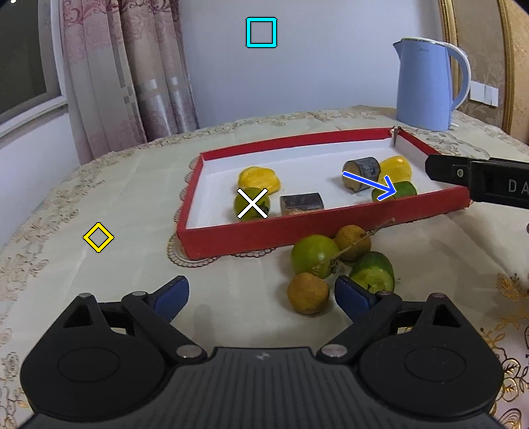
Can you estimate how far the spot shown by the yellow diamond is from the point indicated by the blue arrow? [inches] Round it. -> 13
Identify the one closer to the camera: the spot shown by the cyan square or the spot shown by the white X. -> spot shown by the white X
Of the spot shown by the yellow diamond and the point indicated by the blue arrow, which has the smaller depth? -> point indicated by the blue arrow
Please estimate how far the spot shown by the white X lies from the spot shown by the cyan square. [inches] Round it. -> 45
